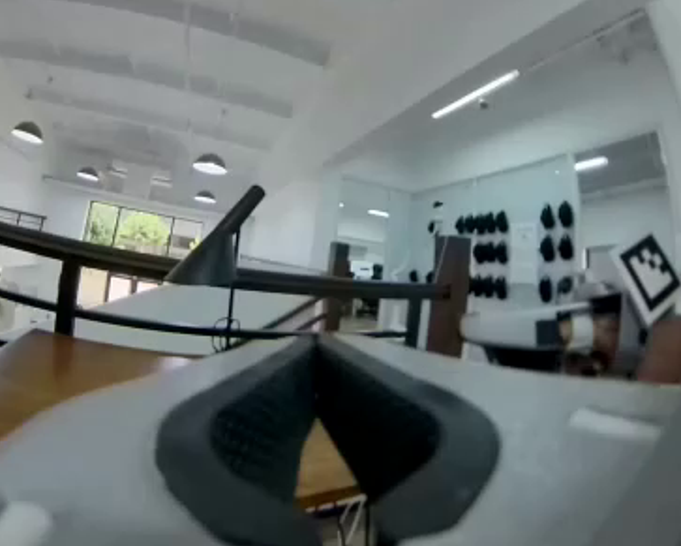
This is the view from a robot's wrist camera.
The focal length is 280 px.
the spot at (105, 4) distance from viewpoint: 1.81 m
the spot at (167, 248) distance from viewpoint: 6.24 m
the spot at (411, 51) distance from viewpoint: 1.78 m
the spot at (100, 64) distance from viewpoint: 2.93 m
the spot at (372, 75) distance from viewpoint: 2.31 m
